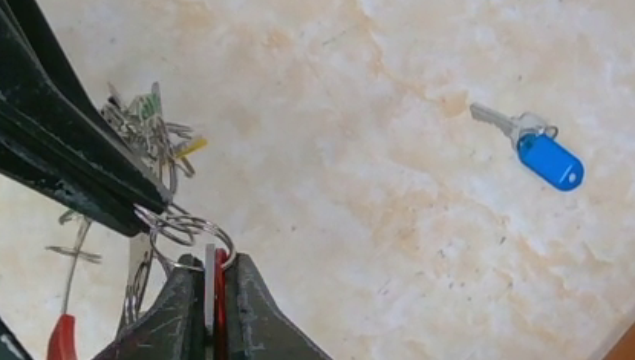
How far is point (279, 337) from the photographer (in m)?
0.09

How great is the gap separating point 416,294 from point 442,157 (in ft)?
0.27

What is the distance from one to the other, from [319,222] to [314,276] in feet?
0.10

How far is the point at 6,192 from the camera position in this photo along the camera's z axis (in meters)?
0.33

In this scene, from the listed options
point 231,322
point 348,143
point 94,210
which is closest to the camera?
point 231,322

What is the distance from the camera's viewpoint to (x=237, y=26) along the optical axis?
36.2 centimetres

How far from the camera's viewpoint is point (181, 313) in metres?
0.10

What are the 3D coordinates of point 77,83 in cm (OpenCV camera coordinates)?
(-5.6, -2.2, 14.7)

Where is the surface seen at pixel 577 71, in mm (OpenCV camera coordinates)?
(159, -67, 429)

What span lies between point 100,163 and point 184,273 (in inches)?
1.14

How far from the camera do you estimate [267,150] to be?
1.220 feet

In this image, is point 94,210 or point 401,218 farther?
point 401,218

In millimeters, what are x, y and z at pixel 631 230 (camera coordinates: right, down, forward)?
(198, 32, 449)

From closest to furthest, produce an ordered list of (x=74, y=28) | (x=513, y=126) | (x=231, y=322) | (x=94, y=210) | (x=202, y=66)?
(x=231, y=322), (x=94, y=210), (x=74, y=28), (x=202, y=66), (x=513, y=126)

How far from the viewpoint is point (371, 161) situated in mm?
391

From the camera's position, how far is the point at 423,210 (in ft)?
1.32

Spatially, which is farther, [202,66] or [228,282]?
[202,66]

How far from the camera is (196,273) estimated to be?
0.402 ft

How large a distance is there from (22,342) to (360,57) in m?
0.24

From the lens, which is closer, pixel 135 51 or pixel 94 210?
pixel 94 210

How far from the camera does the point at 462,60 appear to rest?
1.327 ft

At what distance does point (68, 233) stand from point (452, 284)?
0.746ft

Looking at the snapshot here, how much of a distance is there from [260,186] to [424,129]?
0.341 ft
